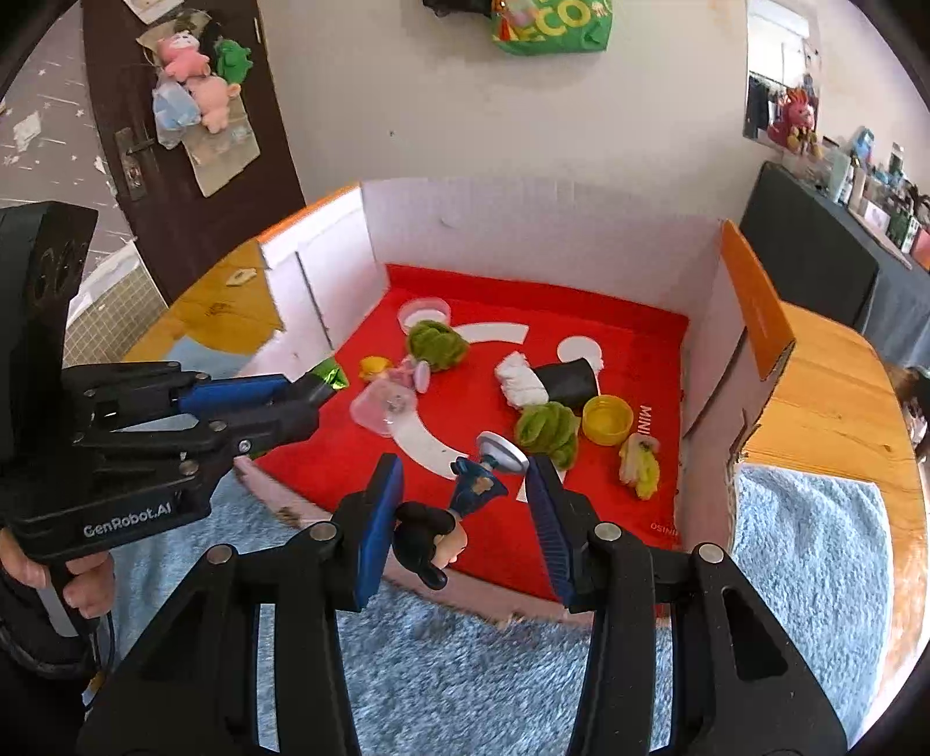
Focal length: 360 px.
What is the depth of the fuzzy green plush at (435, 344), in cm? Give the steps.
Physical span ≈ 4.1 cm
Opposite edges: (411, 329), (460, 361)
Span in pixels = √((460 - 411)² + (361 - 329)²) = 59 px
Distance from the camera = focal length × physical span / span in pixels = 360 × 4.1 / 59 = 25.0 cm
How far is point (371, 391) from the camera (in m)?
0.22
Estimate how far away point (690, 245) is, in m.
0.19
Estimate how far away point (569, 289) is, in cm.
25.4
